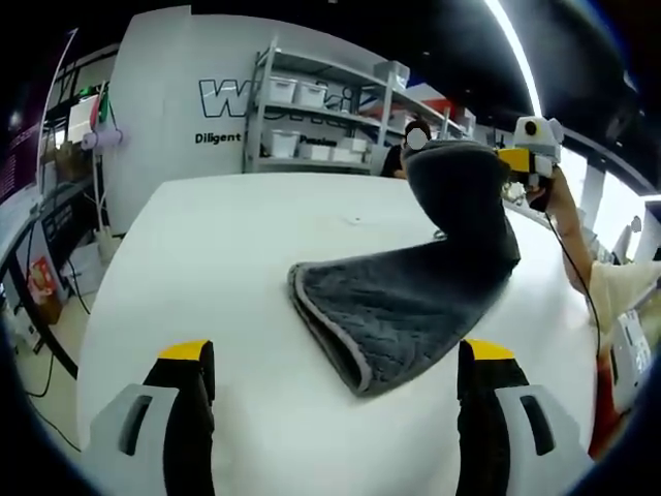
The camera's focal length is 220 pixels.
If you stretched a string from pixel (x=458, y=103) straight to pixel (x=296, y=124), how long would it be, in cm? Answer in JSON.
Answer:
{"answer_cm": 440.0}
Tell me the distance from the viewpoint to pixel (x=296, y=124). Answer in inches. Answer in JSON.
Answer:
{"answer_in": 96.1}
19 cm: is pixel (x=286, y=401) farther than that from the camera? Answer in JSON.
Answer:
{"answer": false}
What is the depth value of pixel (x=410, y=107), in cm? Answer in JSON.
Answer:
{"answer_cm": 307.9}
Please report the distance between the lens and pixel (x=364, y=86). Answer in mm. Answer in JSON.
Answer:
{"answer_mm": 2445}
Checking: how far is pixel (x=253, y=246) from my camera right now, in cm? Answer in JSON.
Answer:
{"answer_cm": 31.5}
